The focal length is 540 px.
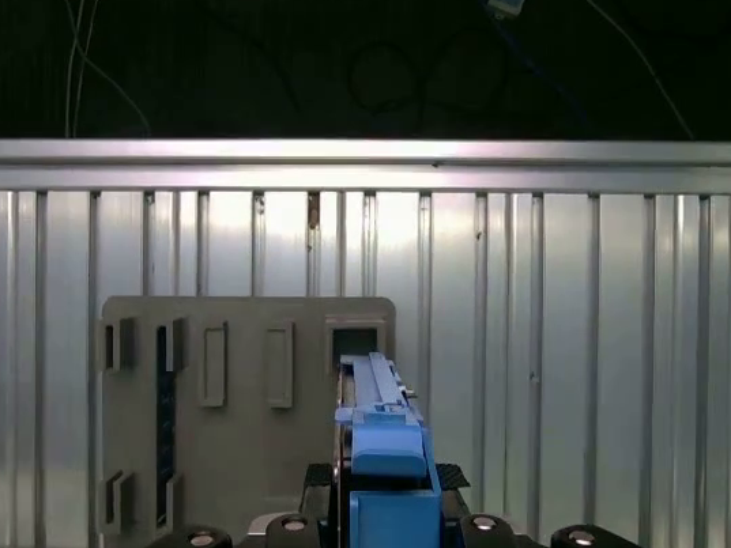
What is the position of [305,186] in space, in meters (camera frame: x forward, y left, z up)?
(0.386, 0.043, 0.062)

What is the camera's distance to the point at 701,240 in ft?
1.288

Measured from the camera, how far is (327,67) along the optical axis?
1.215 metres

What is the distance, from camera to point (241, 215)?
38.5cm

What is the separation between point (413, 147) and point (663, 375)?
9.49 inches

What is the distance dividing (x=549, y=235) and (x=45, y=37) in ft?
4.323

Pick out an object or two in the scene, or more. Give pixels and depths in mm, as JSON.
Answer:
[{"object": "disk", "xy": [381, 424], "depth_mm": 140}, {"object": "fixture tray", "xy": [247, 396], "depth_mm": 372}]

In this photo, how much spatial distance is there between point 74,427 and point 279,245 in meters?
0.200

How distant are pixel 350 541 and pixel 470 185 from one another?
301mm

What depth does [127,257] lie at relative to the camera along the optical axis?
15.06 inches

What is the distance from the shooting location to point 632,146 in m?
0.386

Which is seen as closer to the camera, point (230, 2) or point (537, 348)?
point (537, 348)

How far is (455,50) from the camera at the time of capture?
1.216 metres

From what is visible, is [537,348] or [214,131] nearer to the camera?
[537,348]

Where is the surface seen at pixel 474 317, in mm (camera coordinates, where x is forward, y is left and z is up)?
(387, -77, -31)

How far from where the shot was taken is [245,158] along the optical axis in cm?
38.3

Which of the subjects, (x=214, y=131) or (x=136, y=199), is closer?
(x=136, y=199)

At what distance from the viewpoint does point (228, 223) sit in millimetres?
385
